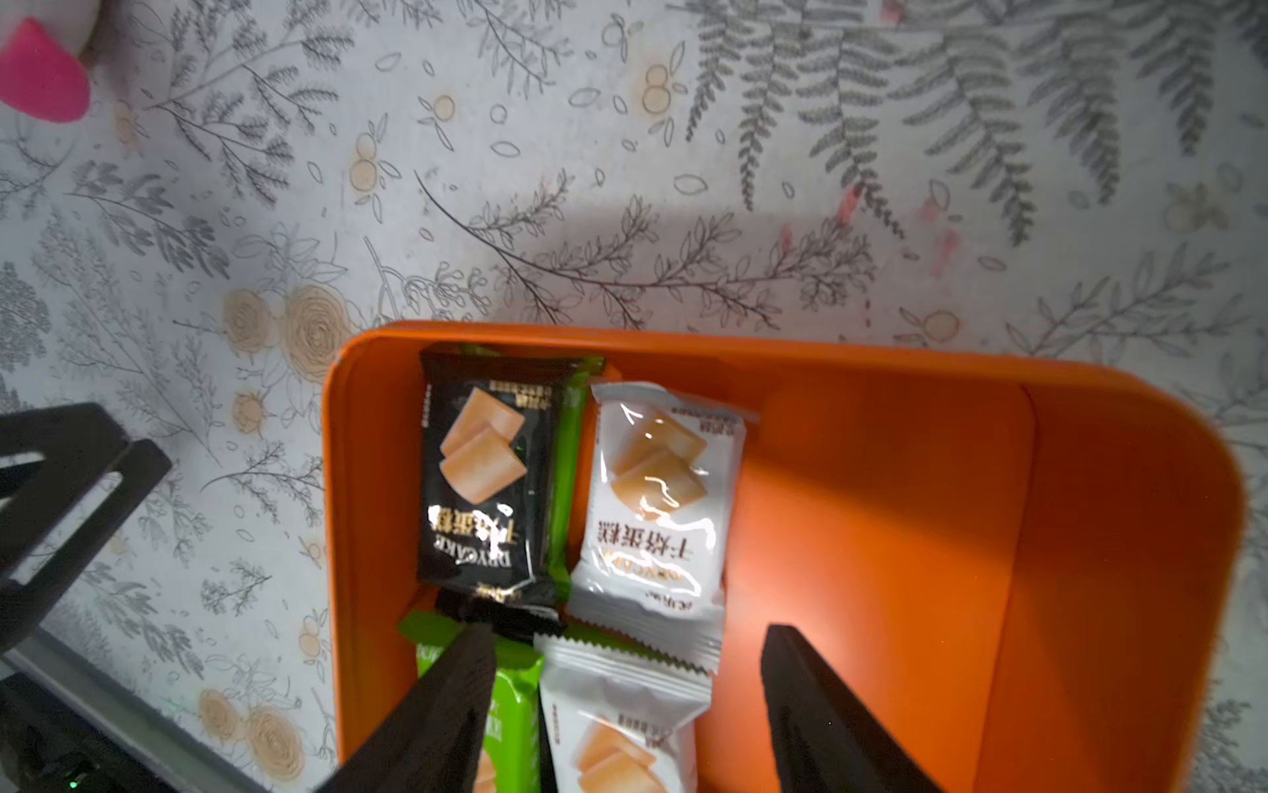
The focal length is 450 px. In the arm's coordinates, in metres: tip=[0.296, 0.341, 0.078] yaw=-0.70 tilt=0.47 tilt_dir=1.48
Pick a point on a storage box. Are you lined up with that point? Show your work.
Storage box: at (1133, 548)
Where the gripper would land: (669, 563)
Error right in the picture ≈ 0.094 m
Error up in the picture ≈ 0.025 m
Picture right, in the arm's axes = (cos(yaw), sin(yaw)) = (cos(-0.70), sin(-0.70)) = (0.765, -0.644)
Picture up, in the arm's axes = (-sin(yaw), cos(yaw)) = (0.644, 0.765)
Move = error right × picture right + error up × picture up = 0.094 × (0.765, -0.644) + 0.025 × (0.644, 0.765) = (0.088, -0.041) m
Target = tip + move = (0.296, 0.341) + (0.088, -0.041) = (0.384, 0.300) m
Length of the move = √(0.088² + (-0.041)²) = 0.097 m
Lined up (within 0.02 m)? 0.097 ≥ 0.02, so no
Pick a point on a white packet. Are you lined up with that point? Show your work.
White packet: at (660, 494)
Where the gripper would land: (669, 563)
Error right in the picture ≈ -0.003 m
Error up in the picture ≈ 0.020 m
Picture right, in the arm's axes = (cos(yaw), sin(yaw)) = (cos(-0.70), sin(-0.70)) = (0.765, -0.644)
Picture up, in the arm's axes = (-sin(yaw), cos(yaw)) = (0.644, 0.765)
Move = error right × picture right + error up × picture up = -0.003 × (0.765, -0.644) + 0.020 × (0.644, 0.765) = (0.011, 0.017) m
Target = tip + move = (0.296, 0.341) + (0.011, 0.017) = (0.307, 0.358) m
Length of the move = √(0.011² + 0.017²) = 0.02025 m
Lined up (within 0.02 m)? 0.02025 ≥ 0.02, so no
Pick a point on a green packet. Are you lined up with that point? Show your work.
Green packet: at (510, 714)
Where the gripper would land: (669, 563)
Error right in the picture ≈ -0.046 m
Error up in the picture ≈ -0.046 m
Picture right, in the arm's axes = (cos(yaw), sin(yaw)) = (cos(-0.70), sin(-0.70)) = (0.765, -0.644)
Picture up, in the arm's axes = (-sin(yaw), cos(yaw)) = (0.644, 0.765)
Move = error right × picture right + error up × picture up = -0.046 × (0.765, -0.644) + (-0.046) × (0.644, 0.765) = (-0.065, -0.006) m
Target = tip + move = (0.296, 0.341) + (-0.065, -0.006) = (0.231, 0.335) m
Length of the move = √((-0.065)² + (-0.006)²) = 0.065 m
Lined up (within 0.02 m)? 0.065 ≥ 0.02, so no
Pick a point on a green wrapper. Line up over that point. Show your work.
Green wrapper: at (567, 468)
Where the gripper would land: (669, 563)
Error right in the picture ≈ -0.034 m
Error up in the picture ≈ 0.025 m
Picture right, in the arm's axes = (cos(yaw), sin(yaw)) = (cos(-0.70), sin(-0.70)) = (0.765, -0.644)
Picture up, in the arm's axes = (-sin(yaw), cos(yaw)) = (0.644, 0.765)
Move = error right × picture right + error up × picture up = -0.034 × (0.765, -0.644) + 0.025 × (0.644, 0.765) = (-0.010, 0.041) m
Target = tip + move = (0.296, 0.341) + (-0.010, 0.041) = (0.286, 0.382) m
Length of the move = √((-0.010)² + 0.041²) = 0.042 m
Lined up before moving (within 0.02 m)? 0.042 ≥ 0.02, so no
